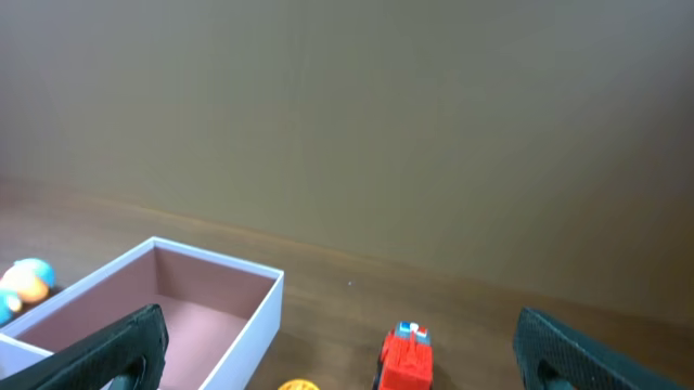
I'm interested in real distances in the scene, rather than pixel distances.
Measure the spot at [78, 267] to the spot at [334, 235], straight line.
40.8 cm
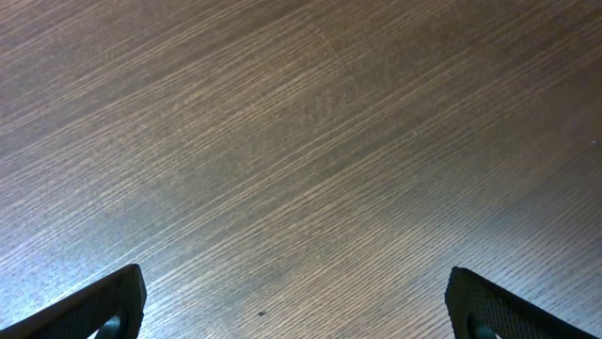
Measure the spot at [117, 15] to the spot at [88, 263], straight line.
18.0 cm
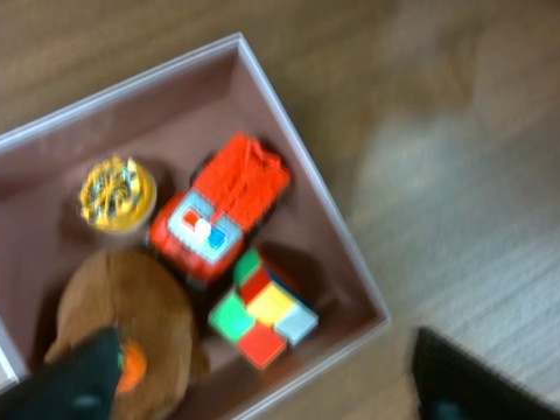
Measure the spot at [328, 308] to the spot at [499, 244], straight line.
17.8 cm
